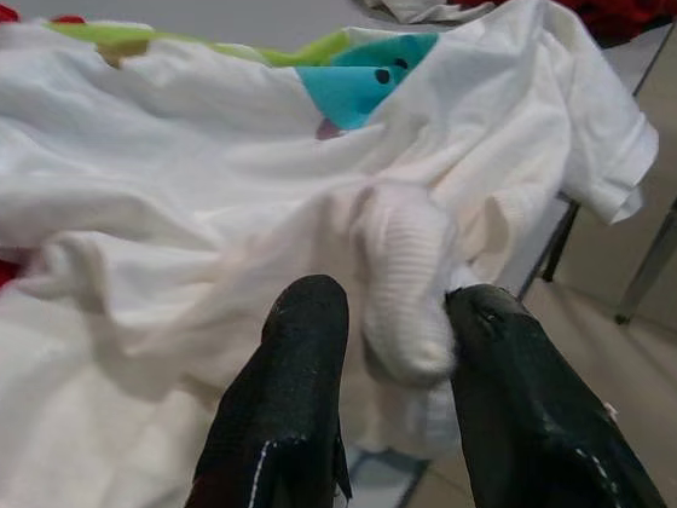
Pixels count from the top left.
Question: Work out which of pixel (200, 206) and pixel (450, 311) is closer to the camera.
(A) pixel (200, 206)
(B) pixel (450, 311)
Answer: (B)

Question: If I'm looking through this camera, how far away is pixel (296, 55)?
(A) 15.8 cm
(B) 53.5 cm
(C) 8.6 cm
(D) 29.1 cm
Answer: (D)

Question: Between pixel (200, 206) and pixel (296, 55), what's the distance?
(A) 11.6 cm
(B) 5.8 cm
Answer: (A)

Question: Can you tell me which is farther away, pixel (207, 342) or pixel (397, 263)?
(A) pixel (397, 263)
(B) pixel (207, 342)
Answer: (B)

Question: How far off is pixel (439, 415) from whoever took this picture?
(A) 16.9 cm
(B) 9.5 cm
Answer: (B)

